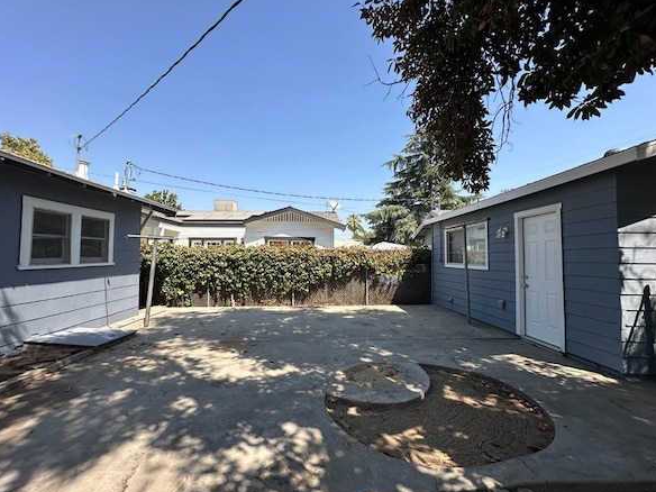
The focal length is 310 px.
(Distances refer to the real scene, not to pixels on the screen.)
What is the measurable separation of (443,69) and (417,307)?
7795mm

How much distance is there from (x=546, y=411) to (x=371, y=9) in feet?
13.8

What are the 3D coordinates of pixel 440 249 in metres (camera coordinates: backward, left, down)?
(-9.74, -3.50, 0.13)

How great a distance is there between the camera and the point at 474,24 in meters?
2.26

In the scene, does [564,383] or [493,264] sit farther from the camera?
[493,264]

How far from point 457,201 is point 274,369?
1858 centimetres

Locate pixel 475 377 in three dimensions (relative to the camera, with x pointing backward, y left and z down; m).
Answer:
(-4.00, -1.87, 1.68)

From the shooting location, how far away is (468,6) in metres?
2.18

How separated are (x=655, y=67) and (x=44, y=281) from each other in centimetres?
755

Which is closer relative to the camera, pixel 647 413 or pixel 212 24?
pixel 647 413

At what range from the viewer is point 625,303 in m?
3.98

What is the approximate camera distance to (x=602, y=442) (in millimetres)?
2580

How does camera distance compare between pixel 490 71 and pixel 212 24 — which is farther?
pixel 212 24

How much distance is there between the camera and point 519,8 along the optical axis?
7.49 ft

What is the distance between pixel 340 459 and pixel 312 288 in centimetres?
768

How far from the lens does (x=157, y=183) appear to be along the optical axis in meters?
18.2

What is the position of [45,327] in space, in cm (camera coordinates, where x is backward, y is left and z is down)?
(-507, 473, 137)

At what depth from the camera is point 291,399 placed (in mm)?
3261

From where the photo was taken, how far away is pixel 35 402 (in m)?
3.11

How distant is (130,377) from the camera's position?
3782mm

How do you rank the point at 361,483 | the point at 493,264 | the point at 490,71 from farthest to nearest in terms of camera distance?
the point at 493,264, the point at 490,71, the point at 361,483

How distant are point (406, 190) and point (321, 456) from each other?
19663mm

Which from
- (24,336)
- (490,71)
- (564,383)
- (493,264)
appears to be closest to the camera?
(490,71)
